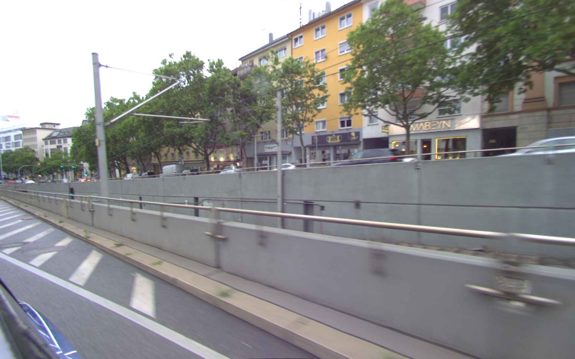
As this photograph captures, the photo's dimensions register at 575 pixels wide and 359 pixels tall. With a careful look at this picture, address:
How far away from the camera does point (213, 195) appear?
19.2m

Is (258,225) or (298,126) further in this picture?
(298,126)

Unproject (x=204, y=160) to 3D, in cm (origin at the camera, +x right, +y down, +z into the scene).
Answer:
(-1267, -284, 4817)

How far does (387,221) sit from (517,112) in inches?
772

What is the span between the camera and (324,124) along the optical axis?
37151 mm

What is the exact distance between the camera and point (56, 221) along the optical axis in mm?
10922

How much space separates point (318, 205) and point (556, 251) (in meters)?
7.95

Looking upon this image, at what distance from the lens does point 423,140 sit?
2847 cm

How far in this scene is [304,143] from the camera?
3897cm

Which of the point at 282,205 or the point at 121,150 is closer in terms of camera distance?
the point at 282,205

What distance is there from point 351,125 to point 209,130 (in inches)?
928

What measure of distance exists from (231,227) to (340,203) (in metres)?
7.92

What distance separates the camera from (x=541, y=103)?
2181cm

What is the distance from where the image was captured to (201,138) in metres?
41.8

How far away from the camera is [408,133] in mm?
28979

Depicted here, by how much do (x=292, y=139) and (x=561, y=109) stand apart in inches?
1055

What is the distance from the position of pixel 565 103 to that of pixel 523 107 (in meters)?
2.35

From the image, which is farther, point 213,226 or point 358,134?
point 358,134

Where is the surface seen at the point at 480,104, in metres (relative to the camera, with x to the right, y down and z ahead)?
(16.35, -5.96, 24.78)

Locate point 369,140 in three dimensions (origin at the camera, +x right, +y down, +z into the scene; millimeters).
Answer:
(9757, -4170, 33936)

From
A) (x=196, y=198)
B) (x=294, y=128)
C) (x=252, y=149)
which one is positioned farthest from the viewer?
(x=252, y=149)

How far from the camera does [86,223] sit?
9152 millimetres

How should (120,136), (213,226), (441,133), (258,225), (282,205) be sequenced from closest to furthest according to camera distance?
(282,205)
(258,225)
(213,226)
(441,133)
(120,136)
